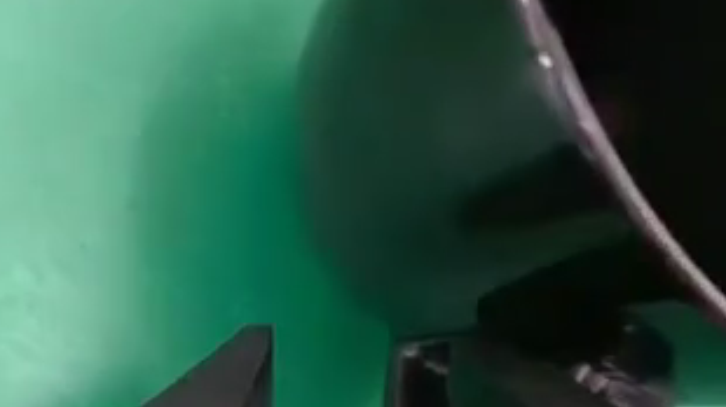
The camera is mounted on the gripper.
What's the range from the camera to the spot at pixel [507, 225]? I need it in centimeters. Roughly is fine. About 10 centimeters.
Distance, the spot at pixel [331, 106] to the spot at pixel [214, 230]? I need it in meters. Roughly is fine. approx 0.06 meters
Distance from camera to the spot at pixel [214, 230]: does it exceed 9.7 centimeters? yes
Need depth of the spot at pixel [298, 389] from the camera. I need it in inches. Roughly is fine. It's 6 inches away.
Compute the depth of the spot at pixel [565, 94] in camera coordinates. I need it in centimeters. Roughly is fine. The camera is 8 centimeters from the spot at pixel [565, 94].
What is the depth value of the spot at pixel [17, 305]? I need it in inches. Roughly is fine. Somewhere near 5 inches.
